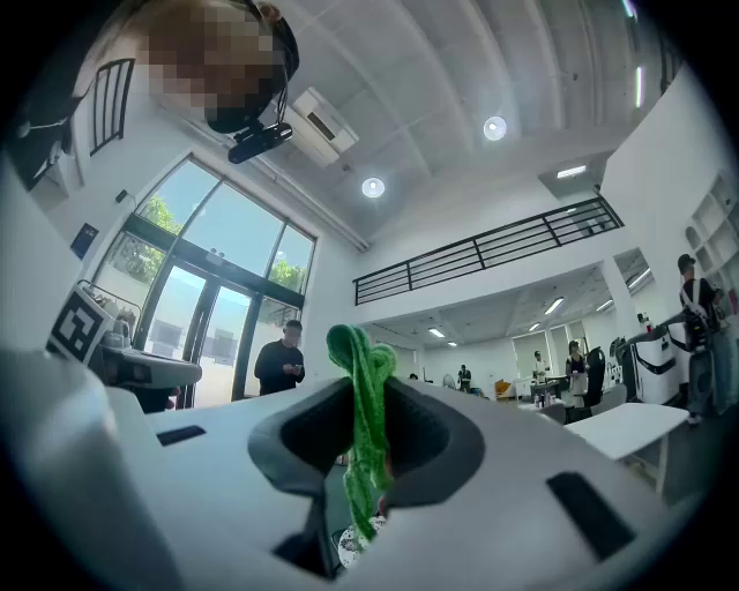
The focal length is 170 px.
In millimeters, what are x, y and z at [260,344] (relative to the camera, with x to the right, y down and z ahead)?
(-1849, 857, 2601)

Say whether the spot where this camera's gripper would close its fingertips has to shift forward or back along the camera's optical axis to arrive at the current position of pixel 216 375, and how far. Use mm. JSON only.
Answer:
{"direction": "forward", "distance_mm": 1798}

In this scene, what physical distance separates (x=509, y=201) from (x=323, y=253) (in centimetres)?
432.9

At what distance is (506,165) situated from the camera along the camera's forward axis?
9.718 feet

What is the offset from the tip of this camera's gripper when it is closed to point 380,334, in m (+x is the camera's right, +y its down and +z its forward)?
(0.314, 1.124, 4.883)

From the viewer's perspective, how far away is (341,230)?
171.21 inches

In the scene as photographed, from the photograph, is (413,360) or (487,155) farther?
(413,360)

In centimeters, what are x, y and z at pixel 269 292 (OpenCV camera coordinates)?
(-182.5, -2.3, 291.7)

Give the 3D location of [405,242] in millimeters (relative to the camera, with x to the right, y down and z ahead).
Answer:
(887, -1259, 4158)

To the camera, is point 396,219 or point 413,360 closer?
point 396,219

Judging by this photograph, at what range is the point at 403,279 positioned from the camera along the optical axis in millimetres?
3783

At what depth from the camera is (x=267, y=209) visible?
3250mm

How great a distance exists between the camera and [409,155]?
134.60 inches

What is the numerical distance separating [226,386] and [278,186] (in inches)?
154.07

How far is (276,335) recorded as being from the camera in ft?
9.49

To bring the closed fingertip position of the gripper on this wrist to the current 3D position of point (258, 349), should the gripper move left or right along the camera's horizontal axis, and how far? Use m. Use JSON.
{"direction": "left", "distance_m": 1.858}

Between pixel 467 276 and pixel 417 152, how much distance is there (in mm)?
3094

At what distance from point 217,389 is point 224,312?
3.844ft

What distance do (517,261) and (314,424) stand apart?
131.21 inches

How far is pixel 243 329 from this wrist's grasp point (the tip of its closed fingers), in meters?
3.13

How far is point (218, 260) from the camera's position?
2.25m

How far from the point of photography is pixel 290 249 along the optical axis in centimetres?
358.1

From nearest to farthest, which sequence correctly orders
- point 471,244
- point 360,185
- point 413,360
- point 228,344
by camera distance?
point 228,344 → point 471,244 → point 360,185 → point 413,360

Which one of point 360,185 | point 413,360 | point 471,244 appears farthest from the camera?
point 413,360

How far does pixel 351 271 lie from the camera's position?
4683 millimetres

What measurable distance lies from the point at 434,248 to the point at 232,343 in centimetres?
416.4

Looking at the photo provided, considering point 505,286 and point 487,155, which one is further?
point 487,155
